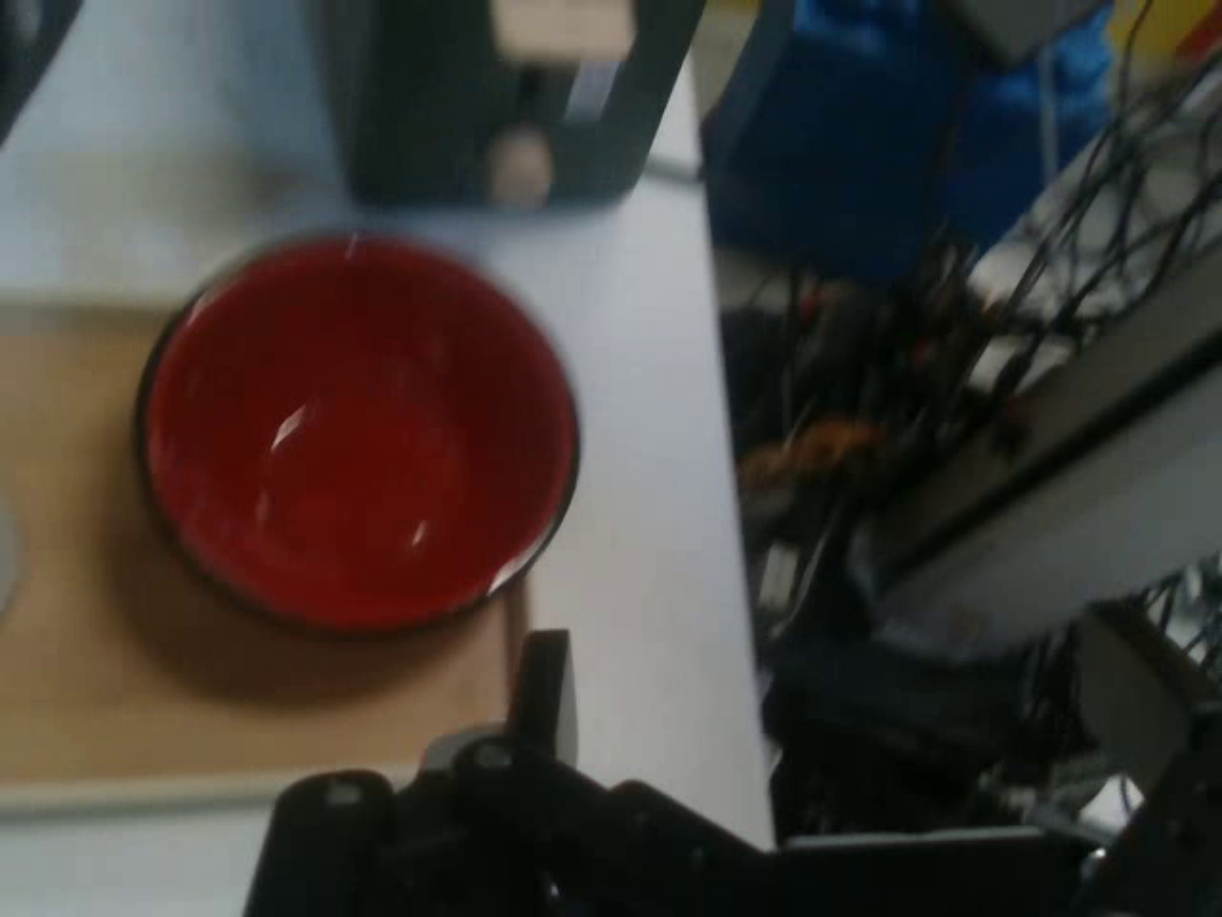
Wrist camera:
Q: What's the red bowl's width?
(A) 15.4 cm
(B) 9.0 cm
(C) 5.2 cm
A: (A) 15.4 cm
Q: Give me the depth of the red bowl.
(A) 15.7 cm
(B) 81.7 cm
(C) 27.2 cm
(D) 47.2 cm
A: (D) 47.2 cm
